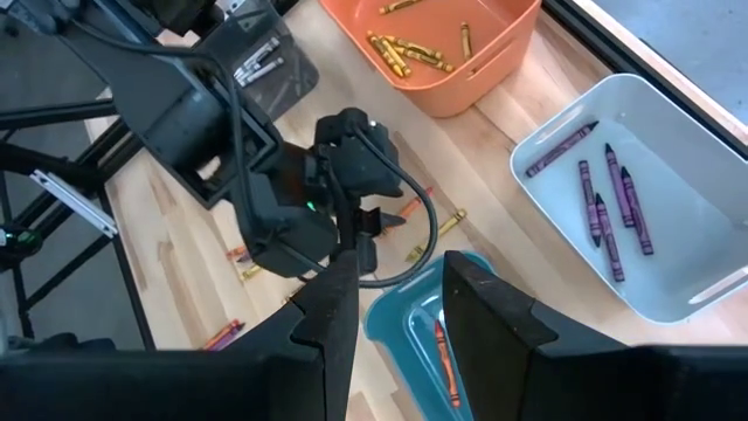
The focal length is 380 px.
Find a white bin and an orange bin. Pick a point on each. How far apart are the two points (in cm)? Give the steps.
White bin: pixel (690, 174), depth ≈ 35.8 cm
Orange bin: pixel (424, 23), depth ≈ 51.2 cm
Gap in the image plane ≈ 31.8 cm
Depth gap = 51.2 - 35.8 = 15.4 cm
Distance = sqrt(gap in the image plane^2 + depth gap^2) = sqrt(31.8^2 + 15.4^2) = 35.3 cm
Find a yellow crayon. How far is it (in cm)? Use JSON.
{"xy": [458, 216], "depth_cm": 44.7}
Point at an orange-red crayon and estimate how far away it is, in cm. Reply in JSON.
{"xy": [448, 372], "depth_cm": 41.4}
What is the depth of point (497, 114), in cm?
45.7
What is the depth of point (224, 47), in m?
0.609
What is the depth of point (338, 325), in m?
0.068
